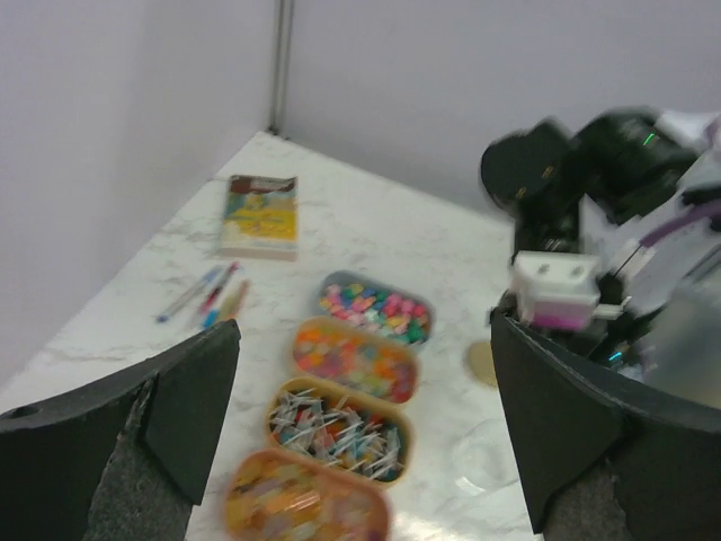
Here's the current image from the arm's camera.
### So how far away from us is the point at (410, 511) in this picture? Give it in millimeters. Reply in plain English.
The camera sees the point at (410, 511) at a depth of 556 millimeters.

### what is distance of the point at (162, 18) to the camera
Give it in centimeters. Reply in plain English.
The point at (162, 18) is at a depth of 56.3 centimeters.

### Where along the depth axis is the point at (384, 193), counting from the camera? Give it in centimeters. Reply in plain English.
The distance from the camera to the point at (384, 193) is 95.5 centimeters.

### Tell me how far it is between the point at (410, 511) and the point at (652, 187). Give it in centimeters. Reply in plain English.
In the real scene, the point at (410, 511) and the point at (652, 187) are separated by 45.9 centimeters, point to point.

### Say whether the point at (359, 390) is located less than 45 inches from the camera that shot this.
Yes.

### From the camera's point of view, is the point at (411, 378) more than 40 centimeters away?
Yes.

